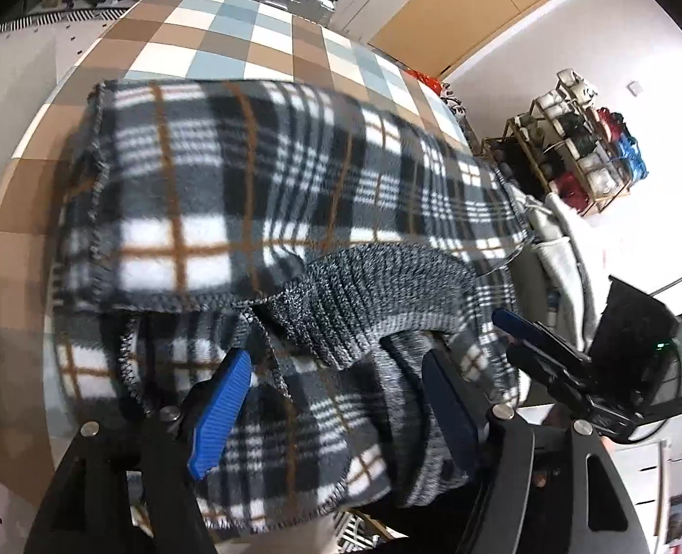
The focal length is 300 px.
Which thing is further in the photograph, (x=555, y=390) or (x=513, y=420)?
(x=555, y=390)

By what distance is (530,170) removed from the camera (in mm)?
1234

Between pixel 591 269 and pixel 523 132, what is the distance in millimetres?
1157

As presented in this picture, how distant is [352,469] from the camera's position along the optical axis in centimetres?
17.4

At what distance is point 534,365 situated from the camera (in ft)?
0.65

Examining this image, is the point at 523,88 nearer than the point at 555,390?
No

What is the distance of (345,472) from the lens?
170mm

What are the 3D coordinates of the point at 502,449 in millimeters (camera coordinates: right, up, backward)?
(45, -47, -63)

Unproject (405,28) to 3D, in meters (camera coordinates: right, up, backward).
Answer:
(0.423, 1.602, -1.388)

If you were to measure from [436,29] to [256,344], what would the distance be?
2.19 meters

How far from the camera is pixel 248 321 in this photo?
181 mm

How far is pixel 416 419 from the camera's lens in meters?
0.21

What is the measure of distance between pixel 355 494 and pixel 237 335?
0.461 feet

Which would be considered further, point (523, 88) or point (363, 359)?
point (523, 88)

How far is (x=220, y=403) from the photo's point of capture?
92 millimetres

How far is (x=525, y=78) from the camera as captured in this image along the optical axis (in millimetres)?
1319

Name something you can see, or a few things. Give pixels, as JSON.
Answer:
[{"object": "checkered table", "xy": [238, 29]}, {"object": "grey knit collar band", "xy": [374, 295]}]
